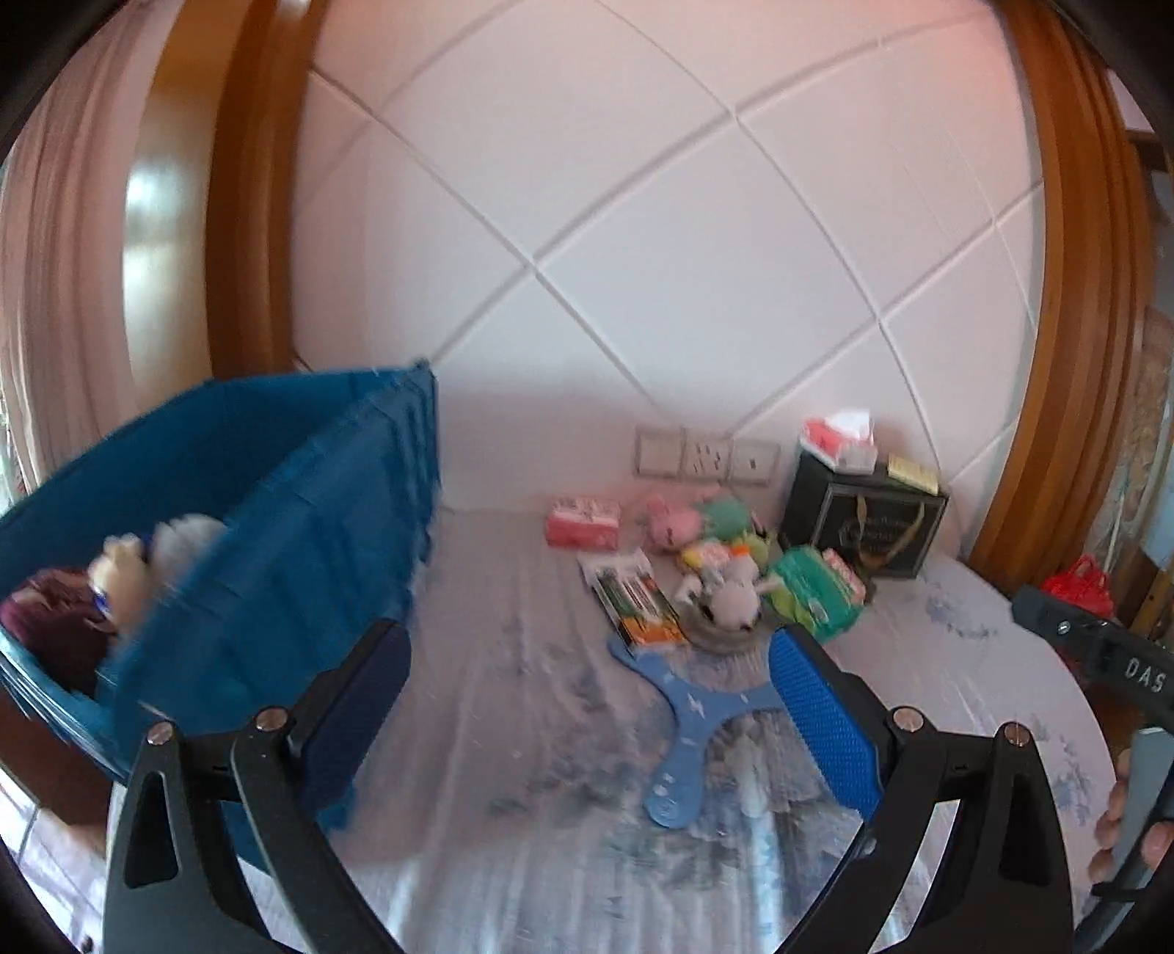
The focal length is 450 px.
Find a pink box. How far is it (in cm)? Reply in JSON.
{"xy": [584, 520], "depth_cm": 71.5}
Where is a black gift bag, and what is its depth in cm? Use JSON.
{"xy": [861, 520], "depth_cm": 62.2}
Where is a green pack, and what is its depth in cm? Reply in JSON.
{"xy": [815, 586], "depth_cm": 52.1}
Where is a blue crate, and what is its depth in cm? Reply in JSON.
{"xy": [293, 528], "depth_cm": 23.0}
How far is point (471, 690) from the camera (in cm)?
47.3
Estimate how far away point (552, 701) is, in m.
0.468
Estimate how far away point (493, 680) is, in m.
0.489
